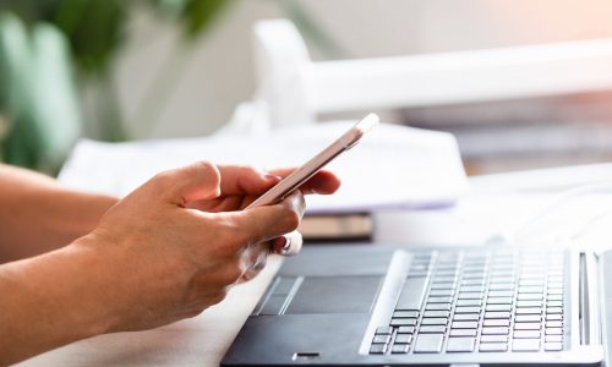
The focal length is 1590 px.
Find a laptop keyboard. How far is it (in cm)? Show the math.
Position in the image: (477, 305)
Edge pixels: (377, 329), (563, 290)
Size in the image = sqrt((563 - 377)^2 + (329 - 290)^2) = 190 px
Physical size ≈ 14.0 cm
Distance from the camera = focal length * physical size / size in the image = 1590 * 14.0 / 190 = 117.2 cm
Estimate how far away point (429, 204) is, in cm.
152.9
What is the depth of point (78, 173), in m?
1.655
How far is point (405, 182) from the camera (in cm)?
155.8
